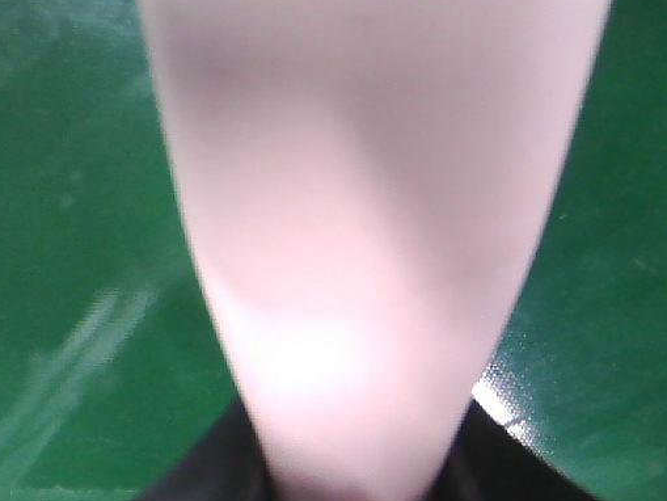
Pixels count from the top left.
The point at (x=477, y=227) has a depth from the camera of 0.09 m.
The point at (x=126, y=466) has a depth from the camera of 0.20 m.
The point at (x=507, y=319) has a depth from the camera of 0.17 m.
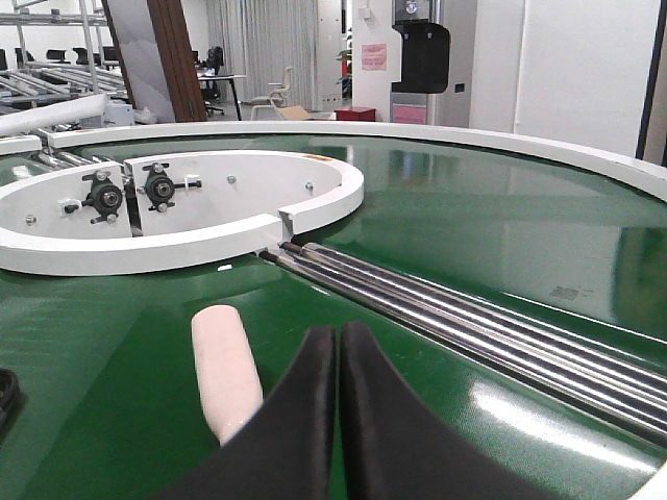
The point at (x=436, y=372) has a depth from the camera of 0.43 m.
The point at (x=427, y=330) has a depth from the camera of 0.49 m.
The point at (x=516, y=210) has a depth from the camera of 0.84 m.
